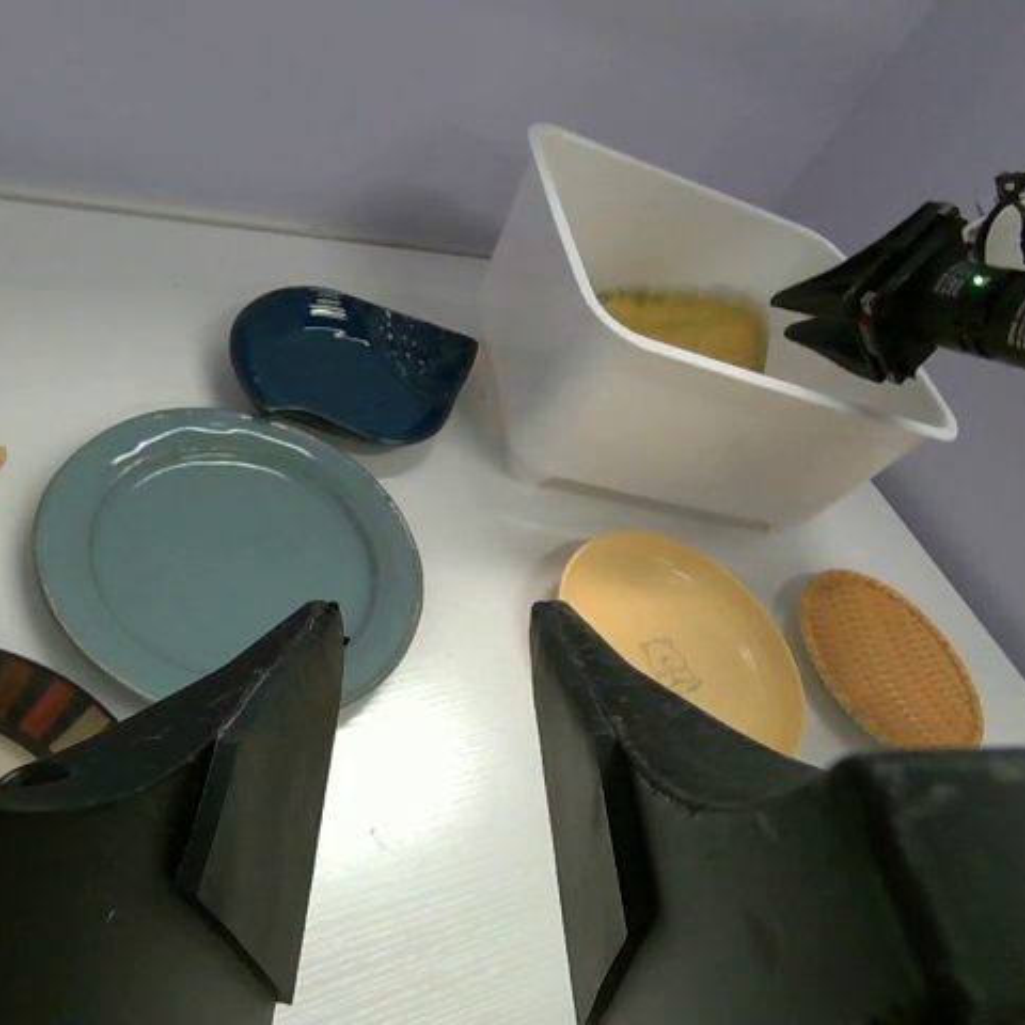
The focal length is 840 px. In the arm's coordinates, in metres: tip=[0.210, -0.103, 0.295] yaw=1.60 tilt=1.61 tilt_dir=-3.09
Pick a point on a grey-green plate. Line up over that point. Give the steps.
Grey-green plate: pixel (191, 524)
Spot straight below the gripper: (177, 984)
Offset right in the image ≈ -0.044 m
Offset up in the image ≈ 0.238 m
Image right, in the arm's axes = (cos(yaw), sin(yaw)) = (cos(1.60), sin(1.60)) = (-0.029, 1.000)
Image up, in the arm's axes = (-sin(yaw), cos(yaw)) = (-1.000, -0.029)
Move = offset right × image right + offset up × image up = -0.044 × (-0.029, 1.000) + 0.238 × (-1.000, -0.029) = (-0.237, -0.051) m
Target = tip + move = (0.210, -0.103) + (-0.237, -0.051) = (-0.027, -0.154) m
Distance to move = √((-0.237)² + (-0.051)²) = 0.242 m
Lined up to begin with (within 0.02 m)? 0.242 ≥ 0.02, so no
